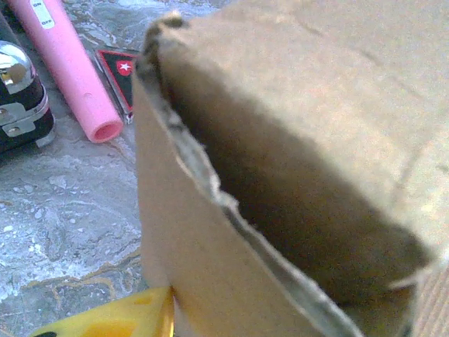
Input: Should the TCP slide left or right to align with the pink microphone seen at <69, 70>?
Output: left
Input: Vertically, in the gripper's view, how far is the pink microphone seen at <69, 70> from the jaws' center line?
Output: 5.7 centimetres up
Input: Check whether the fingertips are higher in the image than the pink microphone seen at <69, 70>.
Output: no
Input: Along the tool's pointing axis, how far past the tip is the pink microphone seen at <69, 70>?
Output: 12.1 centimetres
